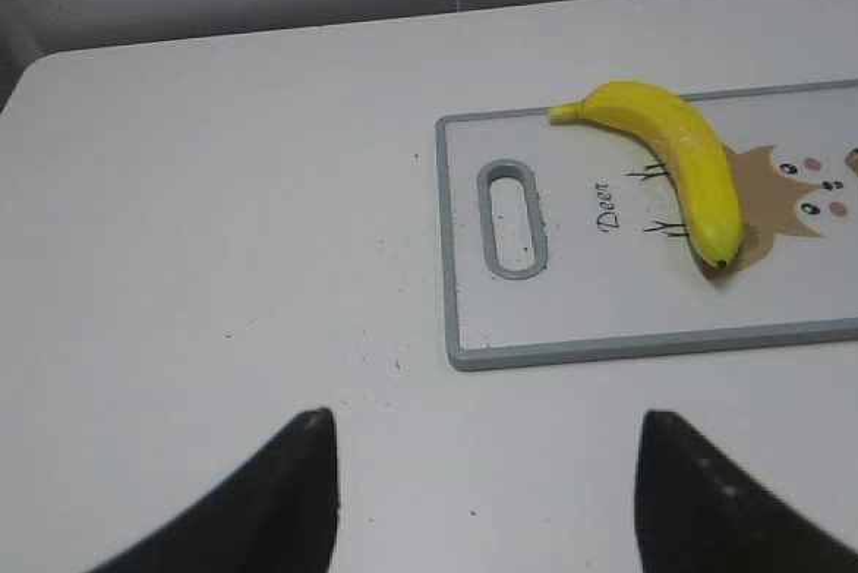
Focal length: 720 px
* **fingertip distance (the board at x=587, y=337) (inches):** 11.7
* **measured depth of the banana at x=674, y=160 (inches):** 18.7
* **the banana at x=674, y=160 lateral displacement (inches):** right 5.0
